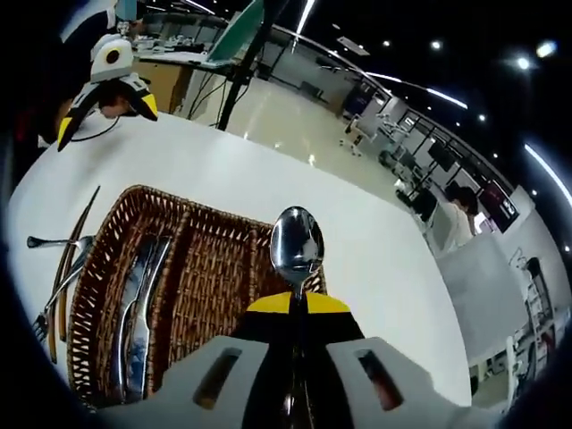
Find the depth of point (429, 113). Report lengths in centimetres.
Somewhere near 385.5 centimetres.

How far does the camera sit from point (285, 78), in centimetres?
Roughly 440.9 centimetres.

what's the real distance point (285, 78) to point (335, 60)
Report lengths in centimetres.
Best guess: 155.3 centimetres.

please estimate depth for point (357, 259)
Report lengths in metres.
It's about 0.341 metres away.

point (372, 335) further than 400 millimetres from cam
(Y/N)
N

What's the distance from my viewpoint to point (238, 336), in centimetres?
Around 6.3 centimetres.

